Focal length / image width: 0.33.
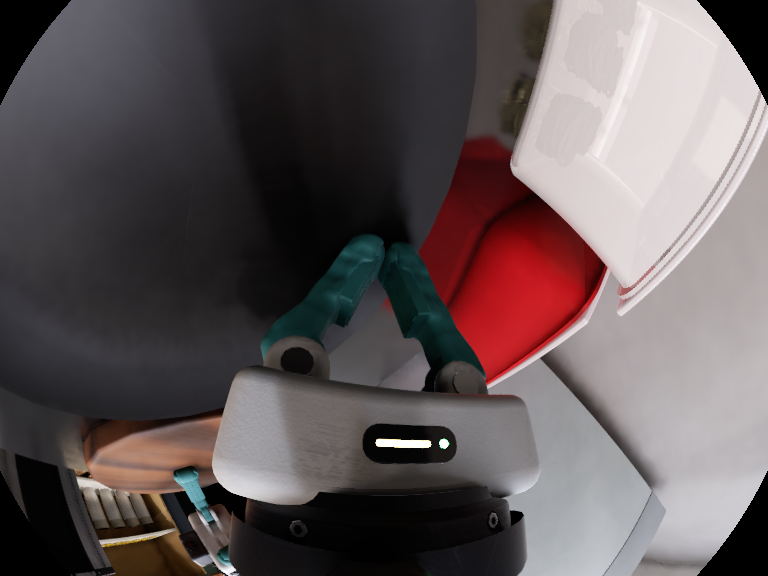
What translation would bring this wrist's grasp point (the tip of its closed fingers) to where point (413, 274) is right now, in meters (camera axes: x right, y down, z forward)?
(0.013, 0.010, -0.017)

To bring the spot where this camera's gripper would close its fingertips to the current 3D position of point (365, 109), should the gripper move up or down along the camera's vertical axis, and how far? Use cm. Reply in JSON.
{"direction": "up", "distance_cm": 4.2}

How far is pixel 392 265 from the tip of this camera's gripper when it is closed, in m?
0.016

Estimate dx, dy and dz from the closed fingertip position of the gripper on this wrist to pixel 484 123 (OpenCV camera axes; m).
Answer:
(0.065, -0.088, 0.008)

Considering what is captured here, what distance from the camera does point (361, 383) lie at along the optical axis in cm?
37.5

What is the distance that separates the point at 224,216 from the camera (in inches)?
2.50

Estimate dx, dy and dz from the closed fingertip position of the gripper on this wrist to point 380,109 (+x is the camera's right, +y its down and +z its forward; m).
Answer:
(0.000, -0.044, -0.051)

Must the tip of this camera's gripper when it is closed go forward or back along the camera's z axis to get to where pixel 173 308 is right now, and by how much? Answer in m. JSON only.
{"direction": "back", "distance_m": 0.054}

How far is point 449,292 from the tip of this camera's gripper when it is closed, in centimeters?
23.6

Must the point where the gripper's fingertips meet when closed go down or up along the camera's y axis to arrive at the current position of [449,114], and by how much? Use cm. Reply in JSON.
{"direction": "up", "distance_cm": 4.8}

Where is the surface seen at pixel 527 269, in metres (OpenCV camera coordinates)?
(0.144, -0.019, 0.230)

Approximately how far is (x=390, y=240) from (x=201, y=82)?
0.101 metres

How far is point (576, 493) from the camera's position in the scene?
0.338 metres

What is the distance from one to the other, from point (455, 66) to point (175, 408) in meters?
0.174

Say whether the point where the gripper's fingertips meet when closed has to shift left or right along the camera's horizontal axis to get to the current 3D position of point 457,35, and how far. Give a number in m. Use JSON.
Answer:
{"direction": "right", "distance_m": 0.024}

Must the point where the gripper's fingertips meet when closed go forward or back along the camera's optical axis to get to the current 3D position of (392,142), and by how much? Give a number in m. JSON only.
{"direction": "back", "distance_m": 0.037}

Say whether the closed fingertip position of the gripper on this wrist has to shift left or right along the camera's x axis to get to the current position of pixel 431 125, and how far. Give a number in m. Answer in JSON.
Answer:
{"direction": "right", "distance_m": 0.019}

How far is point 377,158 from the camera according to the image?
87 millimetres

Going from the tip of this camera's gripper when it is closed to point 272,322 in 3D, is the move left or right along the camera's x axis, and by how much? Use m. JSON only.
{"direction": "left", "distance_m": 0.051}
